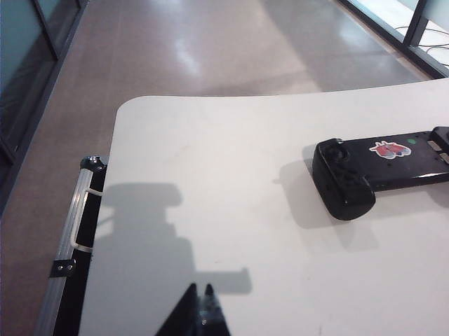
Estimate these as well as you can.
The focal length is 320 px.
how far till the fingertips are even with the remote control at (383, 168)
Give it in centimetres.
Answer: 27.4 centimetres
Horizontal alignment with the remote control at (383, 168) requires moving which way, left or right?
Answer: right
